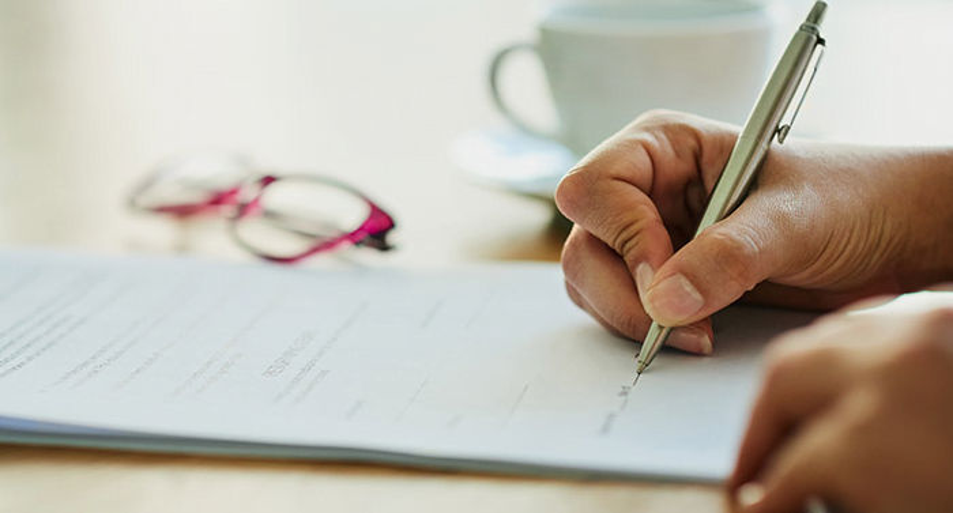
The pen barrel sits 527 mm from the camera.
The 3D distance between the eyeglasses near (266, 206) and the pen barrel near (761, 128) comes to 294 mm.
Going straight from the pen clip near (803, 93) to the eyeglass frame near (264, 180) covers 268 mm.
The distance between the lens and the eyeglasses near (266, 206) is 738 mm.
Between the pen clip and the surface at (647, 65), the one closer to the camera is the pen clip.
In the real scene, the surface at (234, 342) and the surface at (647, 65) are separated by 236 mm, point to point.
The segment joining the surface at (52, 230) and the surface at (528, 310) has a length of 266 mm.
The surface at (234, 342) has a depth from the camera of 556 mm.
